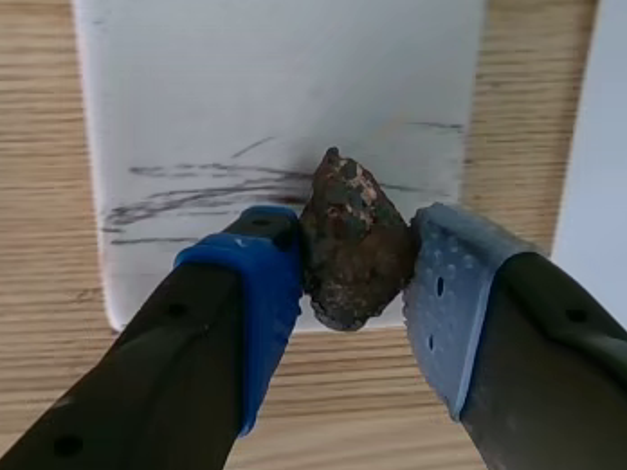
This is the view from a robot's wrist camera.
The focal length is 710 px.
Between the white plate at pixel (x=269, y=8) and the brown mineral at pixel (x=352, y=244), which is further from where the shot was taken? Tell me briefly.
Probably the brown mineral.
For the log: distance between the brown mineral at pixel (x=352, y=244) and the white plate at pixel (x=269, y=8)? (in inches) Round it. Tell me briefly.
Roughly 2 inches in a straight line.
